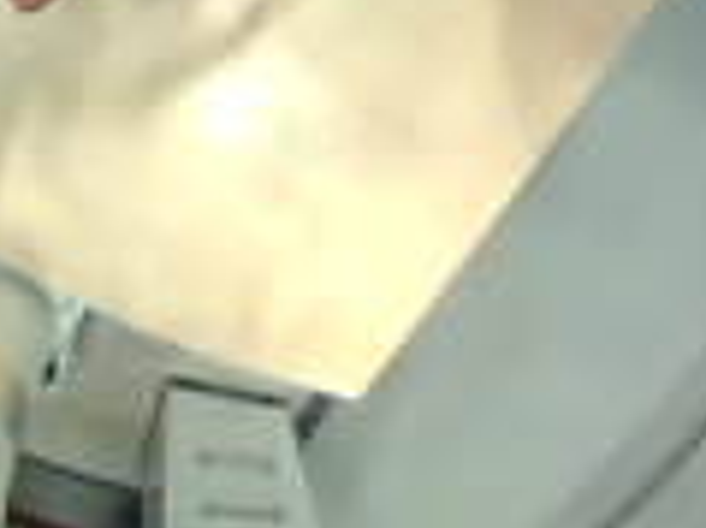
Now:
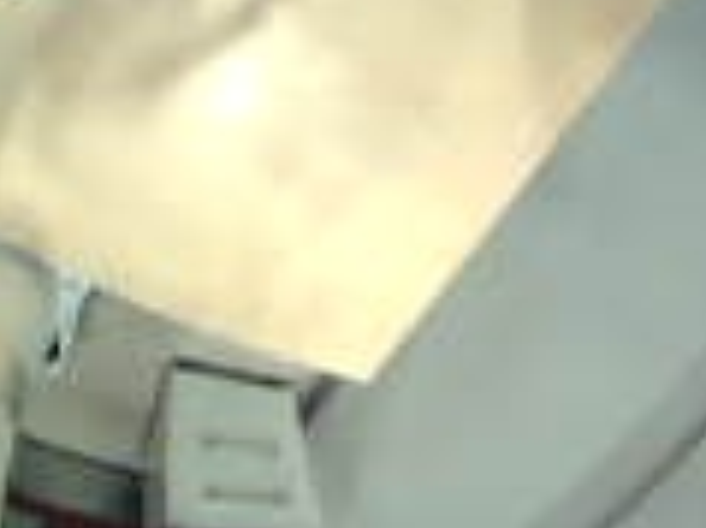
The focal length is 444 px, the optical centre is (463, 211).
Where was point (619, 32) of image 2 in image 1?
[599, 53]
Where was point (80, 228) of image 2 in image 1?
[75, 252]
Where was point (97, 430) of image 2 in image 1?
[96, 448]
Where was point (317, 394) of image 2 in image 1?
[312, 410]
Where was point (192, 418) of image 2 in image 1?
[189, 436]
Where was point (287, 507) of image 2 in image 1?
[285, 523]
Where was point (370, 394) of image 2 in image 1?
[367, 404]
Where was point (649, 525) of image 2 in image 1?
out of view
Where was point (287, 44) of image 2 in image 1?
[276, 68]
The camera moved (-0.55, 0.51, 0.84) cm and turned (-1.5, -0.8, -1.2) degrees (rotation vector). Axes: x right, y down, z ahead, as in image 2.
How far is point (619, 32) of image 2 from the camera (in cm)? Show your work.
In image 1: (599, 53)
Lens distortion: too large to triangulate
Depth by eye ≈ 38.8 cm
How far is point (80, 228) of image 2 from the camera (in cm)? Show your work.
In image 1: (75, 252)
Lens distortion: too large to triangulate
Depth by eye ≈ 26.0 cm
